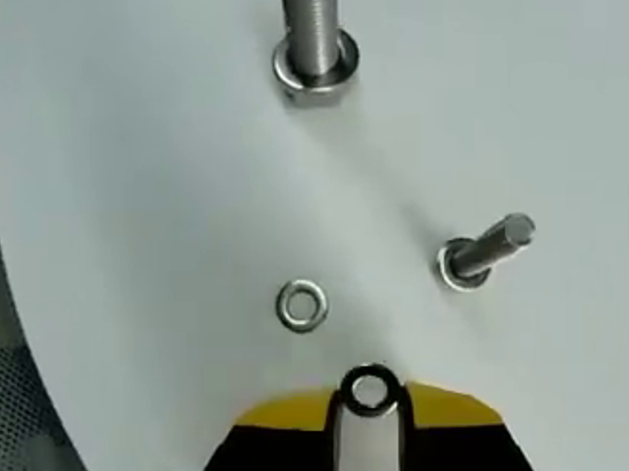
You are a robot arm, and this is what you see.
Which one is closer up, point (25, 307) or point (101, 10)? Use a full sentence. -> Between point (25, 307) and point (101, 10), the lens is nearest to point (25, 307).
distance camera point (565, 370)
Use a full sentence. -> Along the camera's viewing axis, point (565, 370) is 14 centimeters out.
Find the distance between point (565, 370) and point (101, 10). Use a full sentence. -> distance from point (565, 370) to point (101, 10) is roughly 32 centimeters
